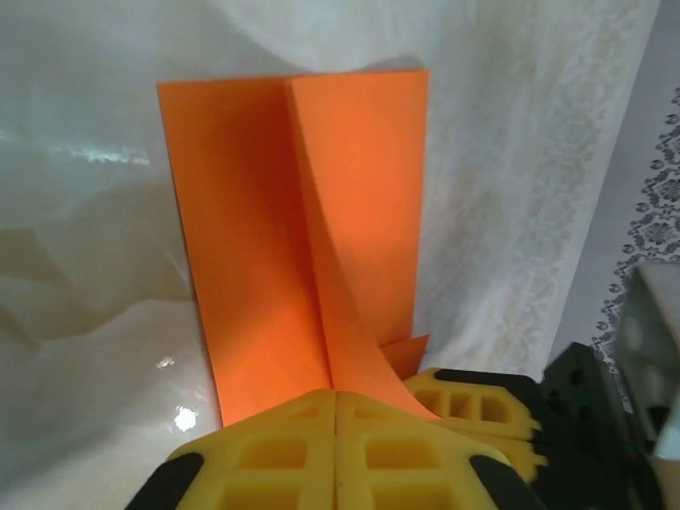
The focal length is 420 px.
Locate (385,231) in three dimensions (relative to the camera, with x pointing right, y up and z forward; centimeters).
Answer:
(1.7, 0.9, 13.5)

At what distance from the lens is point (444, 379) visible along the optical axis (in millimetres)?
148

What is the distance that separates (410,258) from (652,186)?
0.588 meters

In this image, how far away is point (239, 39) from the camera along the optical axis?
0.269 ft

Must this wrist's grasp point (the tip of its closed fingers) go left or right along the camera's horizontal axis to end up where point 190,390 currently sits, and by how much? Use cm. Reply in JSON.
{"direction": "left", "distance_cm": 3.4}

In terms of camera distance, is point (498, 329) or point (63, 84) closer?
point (63, 84)

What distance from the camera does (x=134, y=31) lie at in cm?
6.7

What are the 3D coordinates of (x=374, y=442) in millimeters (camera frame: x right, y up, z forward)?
(7, -31, 71)

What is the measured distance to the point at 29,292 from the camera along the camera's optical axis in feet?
0.217

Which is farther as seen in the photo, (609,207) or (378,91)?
(609,207)

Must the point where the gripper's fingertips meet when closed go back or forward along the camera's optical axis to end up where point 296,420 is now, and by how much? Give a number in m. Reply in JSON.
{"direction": "back", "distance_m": 0.018}

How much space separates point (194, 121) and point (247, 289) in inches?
1.57

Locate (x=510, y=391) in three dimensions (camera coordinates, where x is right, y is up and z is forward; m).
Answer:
(0.060, -0.045, 0.140)

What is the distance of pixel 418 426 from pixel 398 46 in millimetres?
104

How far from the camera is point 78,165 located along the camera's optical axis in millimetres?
66

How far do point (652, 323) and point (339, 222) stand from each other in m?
0.088

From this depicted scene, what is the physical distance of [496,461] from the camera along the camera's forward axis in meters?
0.063

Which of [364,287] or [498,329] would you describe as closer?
[364,287]

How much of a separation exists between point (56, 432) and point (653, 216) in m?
0.702

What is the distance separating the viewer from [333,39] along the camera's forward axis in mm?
101

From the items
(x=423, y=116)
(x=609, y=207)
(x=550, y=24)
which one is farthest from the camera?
(x=609, y=207)

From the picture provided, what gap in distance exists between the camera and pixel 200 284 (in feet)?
0.296

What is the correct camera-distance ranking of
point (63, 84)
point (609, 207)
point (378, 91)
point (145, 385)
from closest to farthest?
point (63, 84) < point (145, 385) < point (378, 91) < point (609, 207)

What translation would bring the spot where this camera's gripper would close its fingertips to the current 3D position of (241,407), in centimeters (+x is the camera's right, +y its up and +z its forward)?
(-2.5, -0.5, 1.7)

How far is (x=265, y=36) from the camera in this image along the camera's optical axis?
0.086 meters

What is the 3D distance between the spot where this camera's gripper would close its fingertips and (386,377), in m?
0.028

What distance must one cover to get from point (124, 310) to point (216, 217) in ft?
0.084
